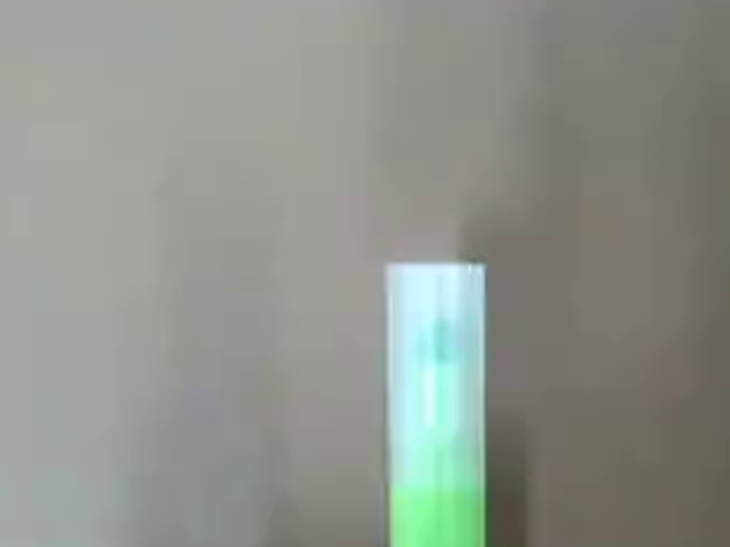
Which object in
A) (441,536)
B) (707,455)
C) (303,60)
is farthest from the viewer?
(303,60)

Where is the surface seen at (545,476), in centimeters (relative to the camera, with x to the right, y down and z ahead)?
(3.7, 4.2, 18.4)

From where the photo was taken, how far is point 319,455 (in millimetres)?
194

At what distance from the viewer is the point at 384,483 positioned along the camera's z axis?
0.19 meters

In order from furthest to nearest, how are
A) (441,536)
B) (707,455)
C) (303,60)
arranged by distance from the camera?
1. (303,60)
2. (707,455)
3. (441,536)

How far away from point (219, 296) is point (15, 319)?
4.4cm

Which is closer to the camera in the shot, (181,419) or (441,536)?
(441,536)

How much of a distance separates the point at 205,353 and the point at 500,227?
0.07 metres

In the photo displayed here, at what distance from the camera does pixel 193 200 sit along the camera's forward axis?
0.20 meters

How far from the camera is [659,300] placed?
0.610 ft

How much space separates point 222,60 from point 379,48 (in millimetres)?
33

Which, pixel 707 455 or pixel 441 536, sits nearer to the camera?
pixel 441 536

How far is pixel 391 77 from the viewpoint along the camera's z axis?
0.20m

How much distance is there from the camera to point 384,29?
0.20 metres

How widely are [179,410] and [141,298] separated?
0.082 feet

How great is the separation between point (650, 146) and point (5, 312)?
0.14 m

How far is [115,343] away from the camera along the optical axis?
0.667ft

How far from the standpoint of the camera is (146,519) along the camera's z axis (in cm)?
19.8

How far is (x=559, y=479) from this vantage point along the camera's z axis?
0.18 metres

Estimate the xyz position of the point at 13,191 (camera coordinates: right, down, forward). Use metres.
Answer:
(-0.073, -0.016, 0.209)

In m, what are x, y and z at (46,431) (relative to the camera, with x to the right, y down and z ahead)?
(-0.067, 0.034, 0.204)
